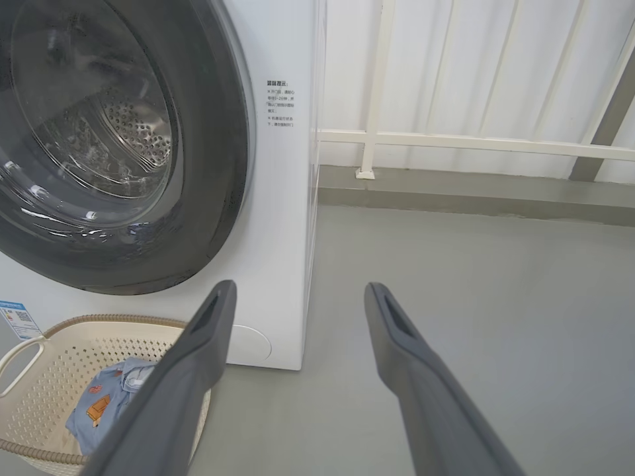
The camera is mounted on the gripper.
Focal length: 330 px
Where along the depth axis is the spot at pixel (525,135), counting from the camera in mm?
1107 millimeters.
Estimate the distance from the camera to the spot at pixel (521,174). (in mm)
1228 millimeters.
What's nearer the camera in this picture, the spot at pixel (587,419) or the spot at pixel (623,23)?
The spot at pixel (587,419).
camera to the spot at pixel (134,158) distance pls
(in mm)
412 millimeters.
